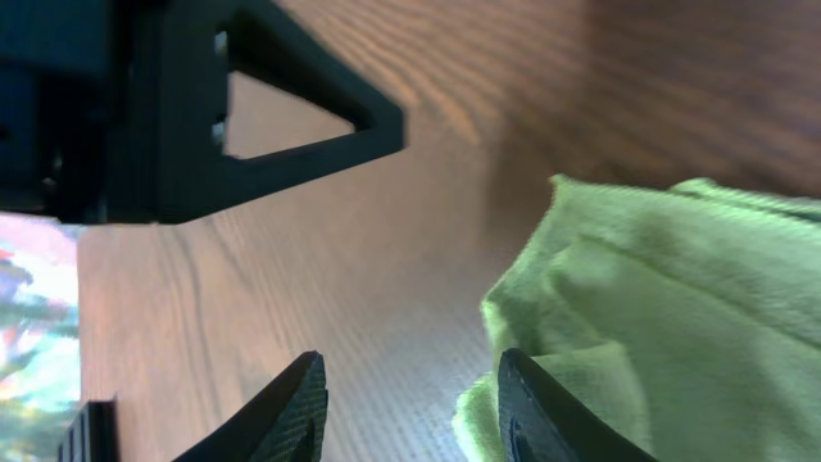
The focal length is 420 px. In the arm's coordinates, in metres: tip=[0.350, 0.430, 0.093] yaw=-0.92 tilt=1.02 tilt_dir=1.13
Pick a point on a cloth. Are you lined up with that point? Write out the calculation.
Cloth: at (654, 299)
Where the gripper would land if it went straight down: (552, 399)
Gap right in the picture ≈ 0.044 m
Gap up in the picture ≈ 0.032 m
Picture right, in the arm's axes = (cos(yaw), sin(yaw)) = (cos(-0.92), sin(-0.92)) = (0.606, -0.796)
Picture up, in the arm's axes = (-sin(yaw), cos(yaw)) = (0.796, 0.606)
Move = gap right × picture right + gap up × picture up = 0.044 × (0.606, -0.796) + 0.032 × (0.796, 0.606) = (0.052, -0.016) m
New position = tip + move = (0.350, 0.430) + (0.052, -0.016) = (0.402, 0.414) m
Length of the move = √(0.052² + (-0.016)²) = 0.054 m
Lined up (within 0.02 m)? 0.054 ≥ 0.02, so no
